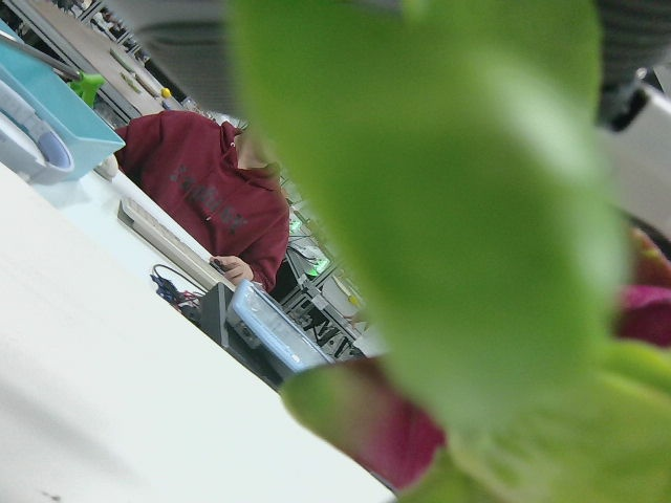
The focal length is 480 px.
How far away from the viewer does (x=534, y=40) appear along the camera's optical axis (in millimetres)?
95

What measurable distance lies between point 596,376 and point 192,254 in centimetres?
96.3

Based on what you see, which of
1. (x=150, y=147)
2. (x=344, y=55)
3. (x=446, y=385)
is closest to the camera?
(x=344, y=55)

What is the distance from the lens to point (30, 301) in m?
0.35

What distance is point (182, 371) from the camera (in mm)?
454

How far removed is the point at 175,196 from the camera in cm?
132.8

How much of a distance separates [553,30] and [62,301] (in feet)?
1.30

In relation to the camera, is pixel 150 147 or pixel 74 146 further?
pixel 150 147

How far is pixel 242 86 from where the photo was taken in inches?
3.68

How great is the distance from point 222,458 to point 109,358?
4.84 inches

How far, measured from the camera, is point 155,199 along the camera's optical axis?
4.305ft

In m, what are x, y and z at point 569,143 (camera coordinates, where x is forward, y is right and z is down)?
(0.102, 0.049, -0.022)

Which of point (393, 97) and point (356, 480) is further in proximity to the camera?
point (356, 480)

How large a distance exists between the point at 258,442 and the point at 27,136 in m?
0.49

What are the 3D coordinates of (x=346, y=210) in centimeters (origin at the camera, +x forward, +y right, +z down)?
(10.8, 0.2, -0.9)

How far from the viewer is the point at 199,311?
79.7 cm

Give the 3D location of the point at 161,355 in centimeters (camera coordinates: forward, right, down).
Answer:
(44.3, -16.0, 9.7)

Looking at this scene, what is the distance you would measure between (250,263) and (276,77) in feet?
4.64

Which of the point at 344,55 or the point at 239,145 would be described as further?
the point at 239,145

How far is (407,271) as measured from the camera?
110 millimetres

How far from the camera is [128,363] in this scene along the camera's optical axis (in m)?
0.39

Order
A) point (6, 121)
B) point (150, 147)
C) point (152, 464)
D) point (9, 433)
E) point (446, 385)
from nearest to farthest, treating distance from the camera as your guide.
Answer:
1. point (446, 385)
2. point (9, 433)
3. point (152, 464)
4. point (6, 121)
5. point (150, 147)

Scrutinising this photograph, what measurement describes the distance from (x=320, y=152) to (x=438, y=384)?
6.5cm
